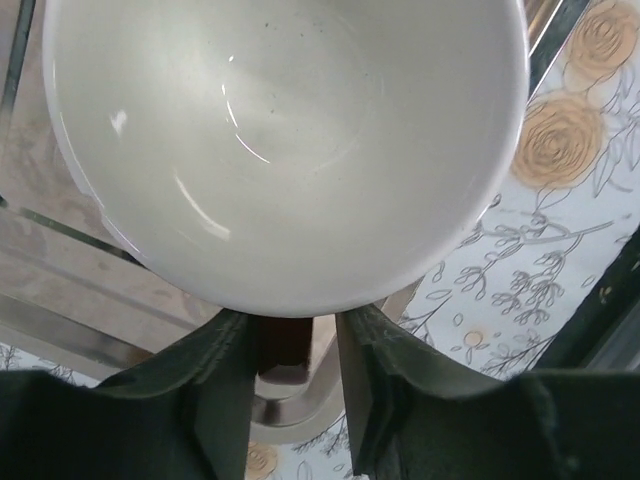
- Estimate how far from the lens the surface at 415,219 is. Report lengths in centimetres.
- 11.0 centimetres.
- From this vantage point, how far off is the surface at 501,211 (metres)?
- 0.193 metres.
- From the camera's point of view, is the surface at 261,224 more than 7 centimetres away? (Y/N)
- Y.
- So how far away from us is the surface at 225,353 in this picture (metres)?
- 0.085 metres.
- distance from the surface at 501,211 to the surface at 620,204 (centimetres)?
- 5.2 centimetres.
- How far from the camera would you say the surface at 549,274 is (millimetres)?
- 202 millimetres.
